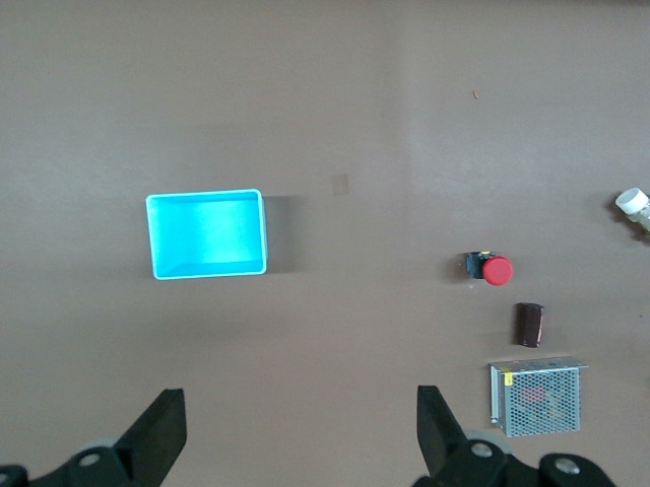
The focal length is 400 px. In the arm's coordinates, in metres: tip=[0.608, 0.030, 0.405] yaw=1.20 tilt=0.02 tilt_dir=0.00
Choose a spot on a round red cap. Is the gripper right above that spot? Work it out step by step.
Round red cap: pixel (498, 269)
Where the gripper would land: (319, 260)
Offset right in the image ~ 0.229 m
Offset up in the image ~ -0.006 m
Image right, in the arm's axes = (cos(yaw), sin(yaw)) = (cos(1.20), sin(1.20)) = (0.362, 0.932)
Image up, in the arm's axes = (-sin(yaw), cos(yaw)) = (-0.932, 0.362)
Move = offset right * image right + offset up * image up = 0.229 * (0.362, 0.932) + (-0.006) * (-0.932, 0.362) = (0.088, 0.211) m
New position = tip + move = (0.608, 0.030) + (0.088, 0.211) = (0.696, 0.241) m
Distance to move = sqrt(0.088**2 + 0.211**2) = 0.229 m
Lined up (within 0.02 m)? 0.229 >= 0.02, so no
